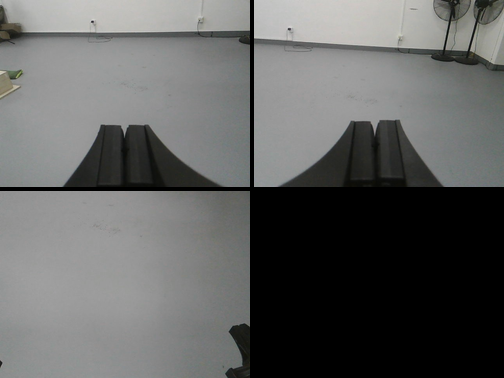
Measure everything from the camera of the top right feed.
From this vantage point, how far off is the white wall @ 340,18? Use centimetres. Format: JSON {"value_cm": 355.6}
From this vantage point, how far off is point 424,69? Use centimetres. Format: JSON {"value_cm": 296.4}
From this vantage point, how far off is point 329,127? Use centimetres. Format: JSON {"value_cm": 155.9}
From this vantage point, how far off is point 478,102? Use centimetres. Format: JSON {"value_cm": 208.0}
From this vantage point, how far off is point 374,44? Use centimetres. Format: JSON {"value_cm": 375.2}
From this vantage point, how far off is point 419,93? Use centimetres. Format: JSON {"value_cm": 220.8}
